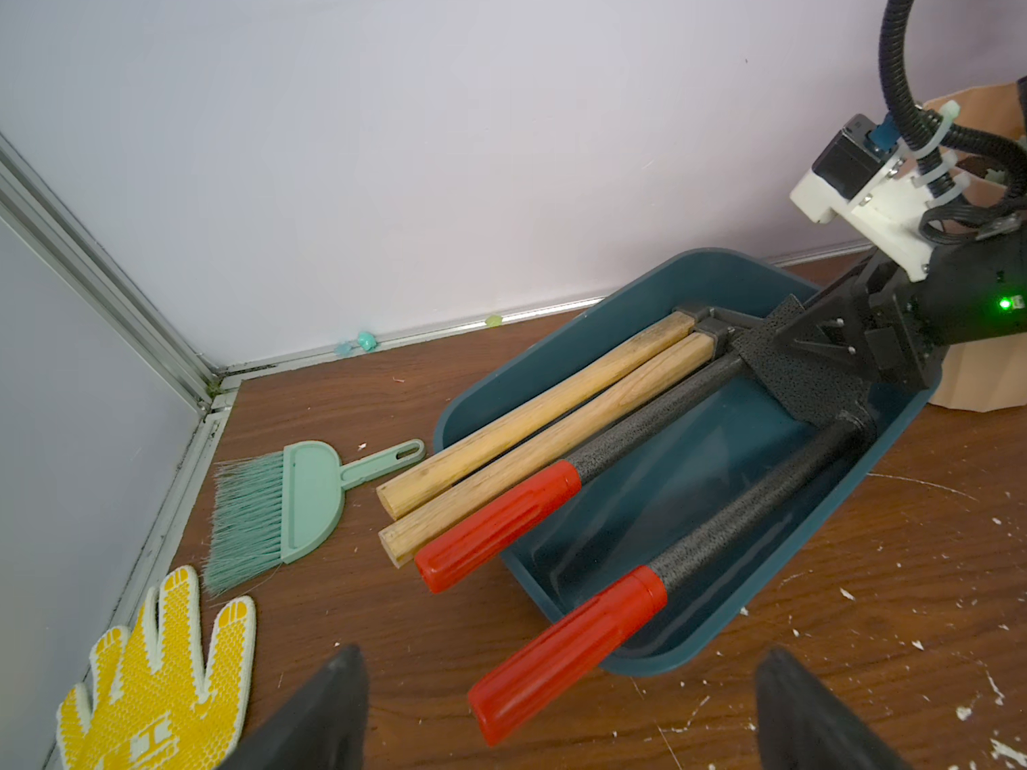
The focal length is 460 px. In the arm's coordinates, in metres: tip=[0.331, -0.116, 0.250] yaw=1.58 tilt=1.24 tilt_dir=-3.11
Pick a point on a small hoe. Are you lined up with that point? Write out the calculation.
Small hoe: pixel (664, 416)
Spot straight below the gripper: below the picture
Offset right in the picture ≈ 0.074 m
Offset up in the picture ≈ 0.212 m
Picture right, in the arm's axes = (cos(yaw), sin(yaw)) = (cos(1.58), sin(1.58)) = (-0.009, 1.000)
Picture up, in the arm's axes = (-sin(yaw), cos(yaw)) = (-1.000, -0.009)
Move = offset right * picture right + offset up * picture up = 0.074 * (-0.009, 1.000) + 0.212 * (-1.000, -0.009) = (-0.213, 0.072) m
Target = tip + move = (0.331, -0.116) + (-0.213, 0.072) = (0.118, -0.044) m
Distance to move = sqrt((-0.213)^2 + 0.072^2) = 0.225 m
Lined up (within 0.02 m)? 0.225 >= 0.02, so no
